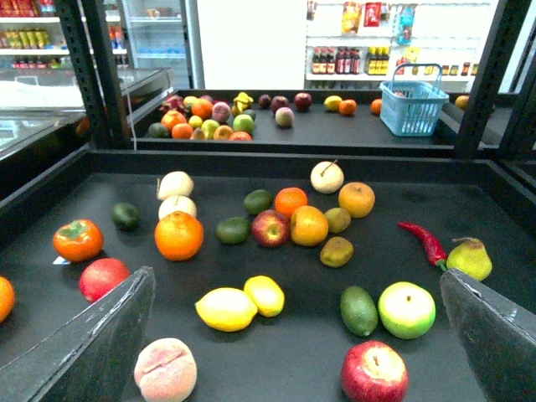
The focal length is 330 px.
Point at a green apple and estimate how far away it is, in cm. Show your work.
Pixel: (406, 309)
Endpoints: (407, 281), (407, 339)
Size in pixels = 339 − 281 = 58 px
Actual size ≈ 8.9 cm
Distance from the camera = focal length × actual size / size in pixels = 330 × 8.9 / 58 = 50.6 cm
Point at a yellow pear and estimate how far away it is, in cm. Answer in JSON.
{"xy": [469, 259], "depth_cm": 61.1}
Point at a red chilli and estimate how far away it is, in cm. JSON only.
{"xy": [432, 246], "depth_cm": 69.0}
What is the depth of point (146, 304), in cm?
9.4
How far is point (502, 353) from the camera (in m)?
0.077
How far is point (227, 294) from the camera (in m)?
0.533
